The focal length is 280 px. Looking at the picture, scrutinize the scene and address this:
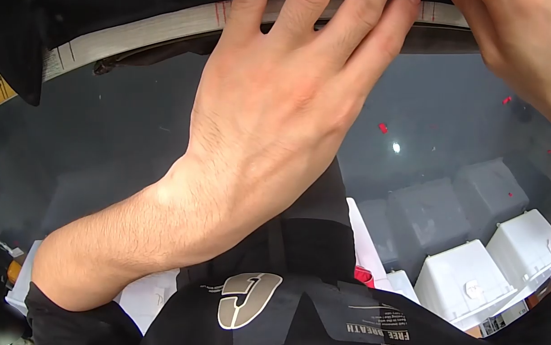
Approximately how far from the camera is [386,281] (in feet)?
3.344

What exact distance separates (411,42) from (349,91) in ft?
0.553

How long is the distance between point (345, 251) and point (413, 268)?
2.118 m

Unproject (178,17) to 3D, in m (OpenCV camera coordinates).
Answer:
(-0.056, -0.082, 0.128)

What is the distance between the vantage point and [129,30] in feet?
0.421

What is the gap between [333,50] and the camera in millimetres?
109

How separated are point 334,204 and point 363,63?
401mm

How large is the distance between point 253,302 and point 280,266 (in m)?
0.171

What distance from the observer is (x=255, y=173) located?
0.126 meters

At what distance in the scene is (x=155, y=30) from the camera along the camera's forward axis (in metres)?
0.131

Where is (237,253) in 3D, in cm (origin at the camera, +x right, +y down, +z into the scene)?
(-6.3, 13.1, 43.4)

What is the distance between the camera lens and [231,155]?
0.401 feet

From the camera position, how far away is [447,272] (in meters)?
1.821

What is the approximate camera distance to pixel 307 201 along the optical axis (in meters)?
0.478

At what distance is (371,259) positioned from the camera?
111.0 cm

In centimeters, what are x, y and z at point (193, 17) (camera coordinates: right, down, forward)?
(-4.7, -8.2, 12.9)
